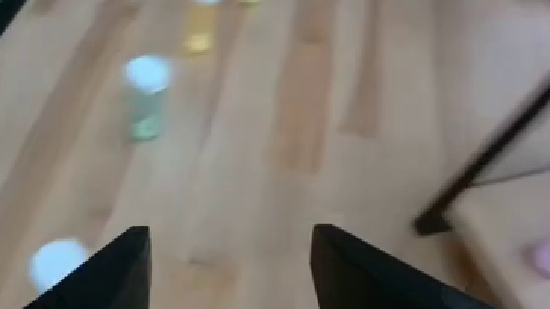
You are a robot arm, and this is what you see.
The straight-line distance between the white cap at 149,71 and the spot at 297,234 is 14 cm.
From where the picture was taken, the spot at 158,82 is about 30 cm away.
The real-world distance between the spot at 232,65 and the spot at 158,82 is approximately 12 cm.
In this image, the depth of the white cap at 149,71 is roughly 30 cm.
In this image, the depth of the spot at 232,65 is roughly 41 cm.
